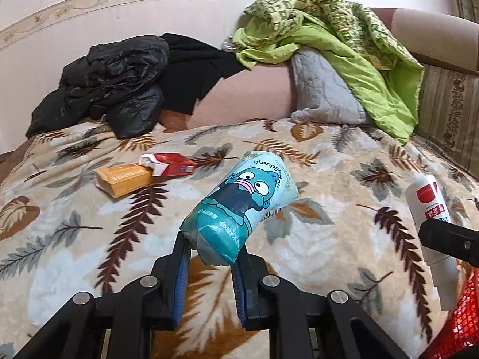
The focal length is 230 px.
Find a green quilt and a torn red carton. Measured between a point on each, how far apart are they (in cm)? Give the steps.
Green quilt: pixel (297, 13), depth ≈ 63.4 cm
Torn red carton: pixel (163, 163), depth ≈ 37.4 cm
Offset across the image ≈ 73.4 cm
Depth offset = 63.4 - 37.4 = 26.0 cm
Total distance = √(offset across the image² + depth offset²) = √(73.4² + 26.0²) = 77.9 cm
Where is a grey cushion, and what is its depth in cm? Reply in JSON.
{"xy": [325, 99], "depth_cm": 59.6}
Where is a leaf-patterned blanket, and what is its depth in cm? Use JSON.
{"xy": [50, 237], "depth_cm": 26.1}
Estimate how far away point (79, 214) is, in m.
0.285
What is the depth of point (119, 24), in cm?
69.9
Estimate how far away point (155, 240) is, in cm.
27.2
